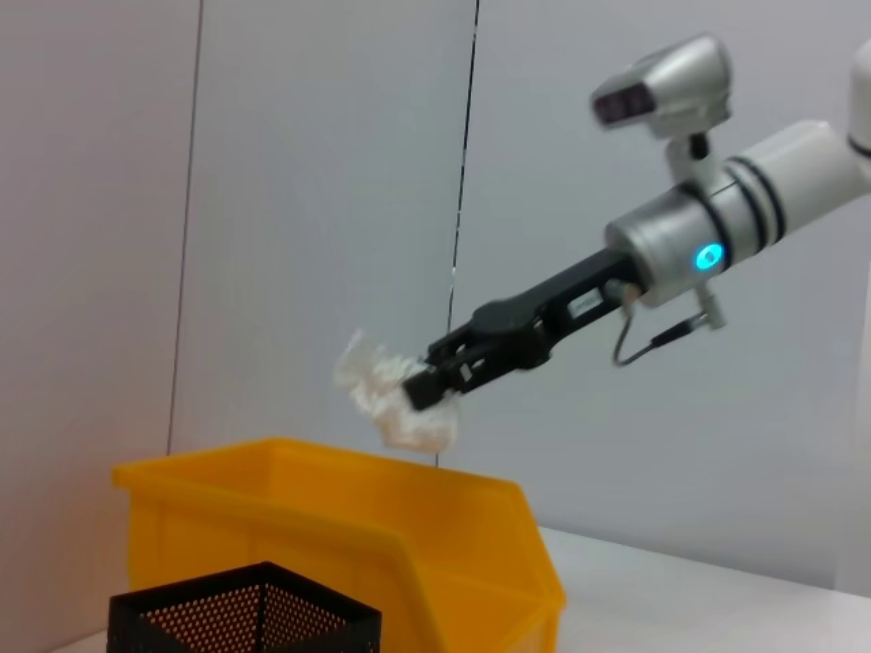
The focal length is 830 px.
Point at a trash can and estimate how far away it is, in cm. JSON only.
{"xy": [342, 523], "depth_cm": 38.7}
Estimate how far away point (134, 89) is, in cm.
51.0
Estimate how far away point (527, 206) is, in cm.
87.8
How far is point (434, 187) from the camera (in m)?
0.861
